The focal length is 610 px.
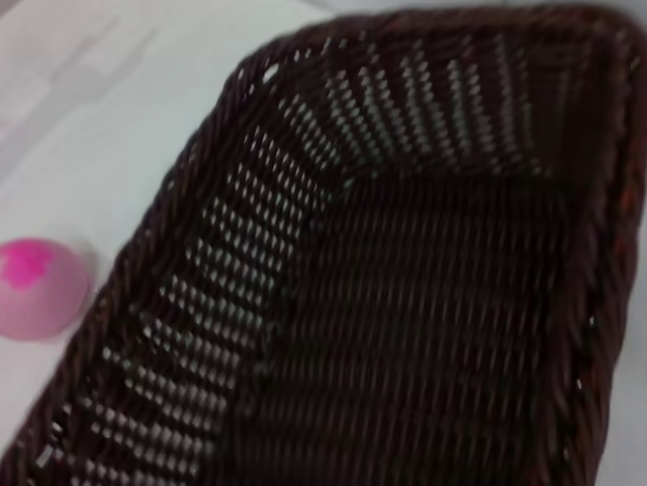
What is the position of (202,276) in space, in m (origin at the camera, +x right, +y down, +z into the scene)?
(-0.065, 0.016, 0.310)

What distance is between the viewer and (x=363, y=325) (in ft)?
1.043

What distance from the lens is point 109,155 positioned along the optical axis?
46.9 centimetres

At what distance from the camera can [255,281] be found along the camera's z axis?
33.5 cm

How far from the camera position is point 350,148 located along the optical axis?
1.171 ft

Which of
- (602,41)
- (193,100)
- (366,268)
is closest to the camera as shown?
(602,41)

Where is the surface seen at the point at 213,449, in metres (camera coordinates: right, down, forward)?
(-0.058, 0.102, 0.308)

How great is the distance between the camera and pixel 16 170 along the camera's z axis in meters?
0.506

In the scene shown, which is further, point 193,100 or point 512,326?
point 193,100

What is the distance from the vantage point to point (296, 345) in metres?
0.325

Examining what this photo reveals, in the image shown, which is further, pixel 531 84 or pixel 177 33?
pixel 177 33

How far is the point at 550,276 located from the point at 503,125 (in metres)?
0.079

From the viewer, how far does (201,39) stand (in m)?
0.507

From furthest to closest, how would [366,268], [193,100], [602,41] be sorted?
[193,100], [366,268], [602,41]

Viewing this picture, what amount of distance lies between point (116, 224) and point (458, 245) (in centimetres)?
24.0

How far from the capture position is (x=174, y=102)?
47.5 cm

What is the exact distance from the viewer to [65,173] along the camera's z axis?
47.9 cm

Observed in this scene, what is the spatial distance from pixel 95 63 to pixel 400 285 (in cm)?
38.2

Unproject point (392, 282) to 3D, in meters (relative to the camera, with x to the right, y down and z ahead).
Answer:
(0.033, 0.021, 0.325)

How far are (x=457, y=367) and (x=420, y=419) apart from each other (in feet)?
0.099

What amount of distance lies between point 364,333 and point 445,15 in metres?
0.157
